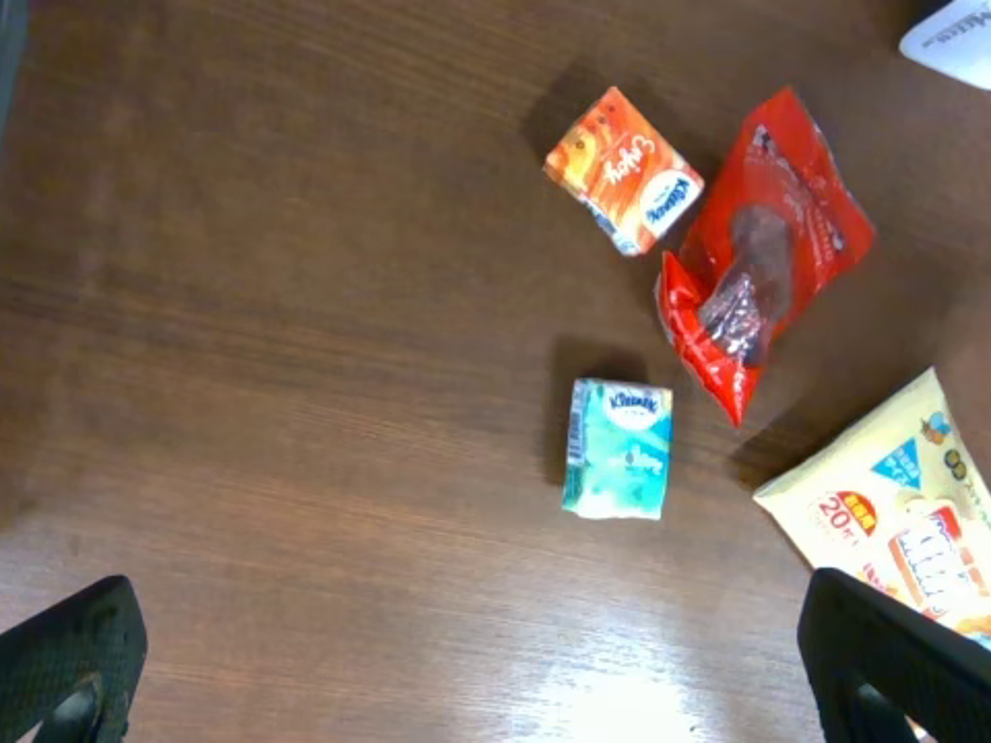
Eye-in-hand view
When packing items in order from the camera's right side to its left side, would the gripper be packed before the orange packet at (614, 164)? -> no
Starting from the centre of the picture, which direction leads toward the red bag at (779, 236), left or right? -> right
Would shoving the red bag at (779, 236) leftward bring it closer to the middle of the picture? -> yes
